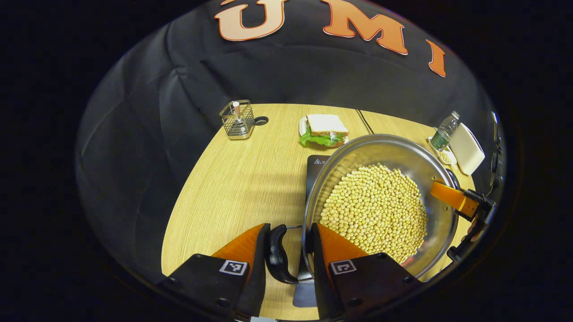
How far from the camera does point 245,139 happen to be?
0.476 meters

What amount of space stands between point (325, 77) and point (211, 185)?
1.875 feet

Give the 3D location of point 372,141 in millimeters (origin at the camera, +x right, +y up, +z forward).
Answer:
(147, 41, 207)

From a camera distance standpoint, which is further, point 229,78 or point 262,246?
point 229,78

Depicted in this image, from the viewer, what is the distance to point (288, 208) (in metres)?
0.329

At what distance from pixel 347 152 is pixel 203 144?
0.698 metres

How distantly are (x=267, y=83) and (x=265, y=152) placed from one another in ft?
1.044

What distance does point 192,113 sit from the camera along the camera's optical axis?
1.780 feet

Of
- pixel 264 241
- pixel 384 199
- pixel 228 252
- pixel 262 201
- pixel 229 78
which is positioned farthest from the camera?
pixel 229 78

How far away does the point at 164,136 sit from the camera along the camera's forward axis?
17.70 inches

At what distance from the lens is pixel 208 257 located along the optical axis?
6.3 cm

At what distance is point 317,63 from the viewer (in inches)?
14.76

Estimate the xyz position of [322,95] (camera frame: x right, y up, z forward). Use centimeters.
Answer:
(14.7, 30.3, 50.6)

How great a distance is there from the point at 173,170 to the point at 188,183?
24.9cm

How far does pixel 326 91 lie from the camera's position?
1.582 feet

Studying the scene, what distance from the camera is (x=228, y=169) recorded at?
41.7cm

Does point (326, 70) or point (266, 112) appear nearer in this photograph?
point (326, 70)

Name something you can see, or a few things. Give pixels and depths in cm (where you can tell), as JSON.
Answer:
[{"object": "black induction cooktop", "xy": [315, 165]}, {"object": "wire caddy", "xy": [237, 118]}, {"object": "steel pot", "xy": [380, 150], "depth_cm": 22.0}, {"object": "plate", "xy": [302, 127]}]
